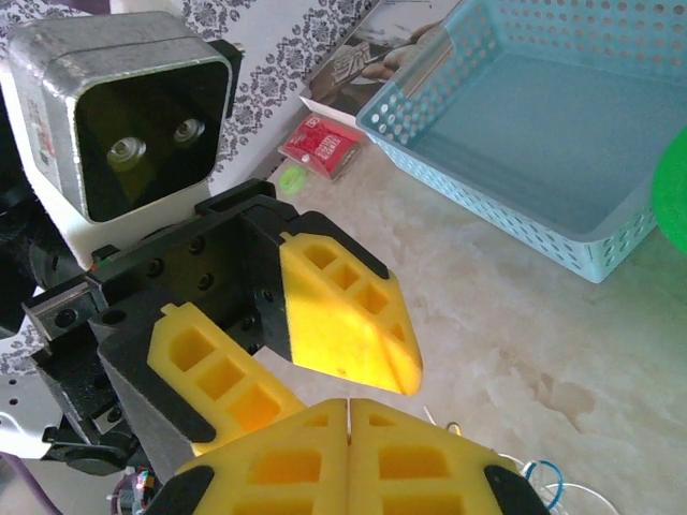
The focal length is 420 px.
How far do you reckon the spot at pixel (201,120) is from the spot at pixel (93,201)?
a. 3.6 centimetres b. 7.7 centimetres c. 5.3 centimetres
a. 3.6 centimetres
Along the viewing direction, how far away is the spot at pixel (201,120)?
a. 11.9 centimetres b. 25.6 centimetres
a. 11.9 centimetres
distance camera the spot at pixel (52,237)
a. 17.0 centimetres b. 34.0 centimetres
a. 17.0 centimetres
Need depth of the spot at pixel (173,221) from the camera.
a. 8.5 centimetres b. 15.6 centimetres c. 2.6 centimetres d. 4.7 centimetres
b. 15.6 centimetres
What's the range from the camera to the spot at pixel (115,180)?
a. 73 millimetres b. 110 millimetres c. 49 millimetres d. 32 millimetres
b. 110 millimetres
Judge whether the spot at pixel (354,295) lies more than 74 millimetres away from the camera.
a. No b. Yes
b. Yes
